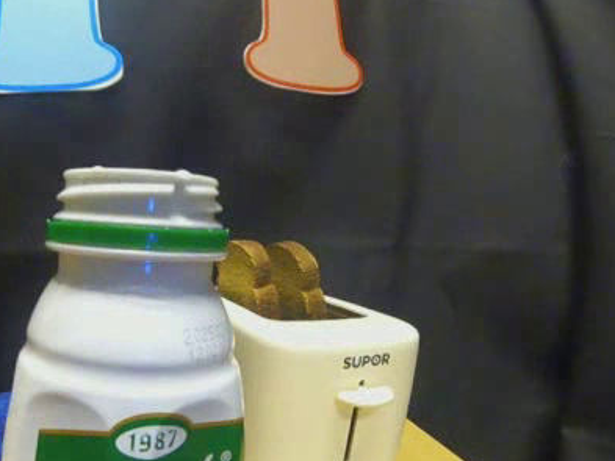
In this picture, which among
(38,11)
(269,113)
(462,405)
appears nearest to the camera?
(38,11)

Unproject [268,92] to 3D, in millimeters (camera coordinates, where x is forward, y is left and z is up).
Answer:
(480, 30, 153)

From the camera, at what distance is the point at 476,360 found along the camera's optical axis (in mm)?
558

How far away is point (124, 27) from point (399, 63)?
1.000 feet

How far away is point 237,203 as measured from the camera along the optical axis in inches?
18.50

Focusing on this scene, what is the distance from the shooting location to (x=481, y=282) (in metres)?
0.555

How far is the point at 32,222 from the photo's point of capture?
15.08 inches

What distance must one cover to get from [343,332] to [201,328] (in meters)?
0.210

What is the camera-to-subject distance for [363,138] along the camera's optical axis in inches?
20.87

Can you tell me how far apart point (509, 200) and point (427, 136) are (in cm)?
12.2

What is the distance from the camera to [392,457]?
0.300 metres

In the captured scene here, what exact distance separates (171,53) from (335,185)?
216 millimetres

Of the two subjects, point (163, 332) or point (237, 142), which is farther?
point (237, 142)

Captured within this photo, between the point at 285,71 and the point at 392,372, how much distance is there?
346mm

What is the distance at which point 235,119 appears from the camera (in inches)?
18.26

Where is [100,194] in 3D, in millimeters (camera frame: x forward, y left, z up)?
(83, 36, 8)

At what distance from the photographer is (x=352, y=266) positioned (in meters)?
0.528

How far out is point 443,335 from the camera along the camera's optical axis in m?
0.560

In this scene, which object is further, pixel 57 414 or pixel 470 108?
pixel 470 108

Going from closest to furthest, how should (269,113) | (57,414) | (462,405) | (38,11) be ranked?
1. (57,414)
2. (38,11)
3. (269,113)
4. (462,405)

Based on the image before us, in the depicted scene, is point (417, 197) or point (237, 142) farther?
point (417, 197)

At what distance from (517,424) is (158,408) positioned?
0.595 m

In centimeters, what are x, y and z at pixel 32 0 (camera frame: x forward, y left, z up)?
(37.1, 22.6, 25.6)
